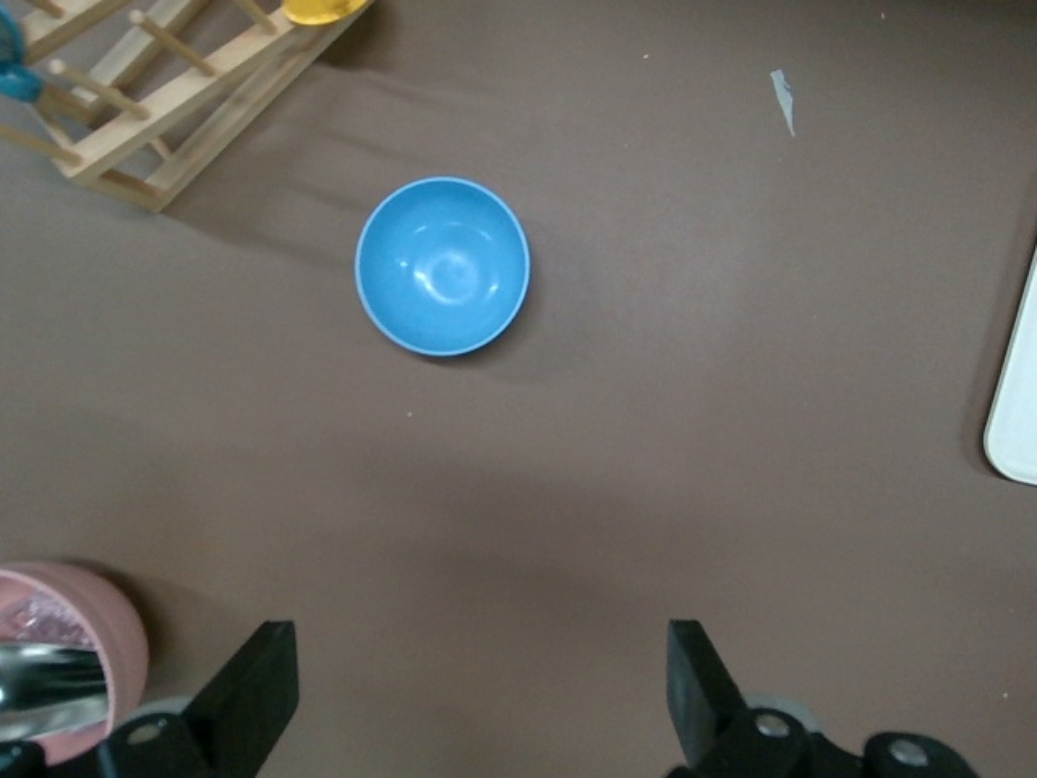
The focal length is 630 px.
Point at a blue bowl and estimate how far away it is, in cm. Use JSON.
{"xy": [444, 250], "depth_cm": 51.3}
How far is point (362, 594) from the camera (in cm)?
55.6
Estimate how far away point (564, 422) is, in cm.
53.0
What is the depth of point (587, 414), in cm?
52.8
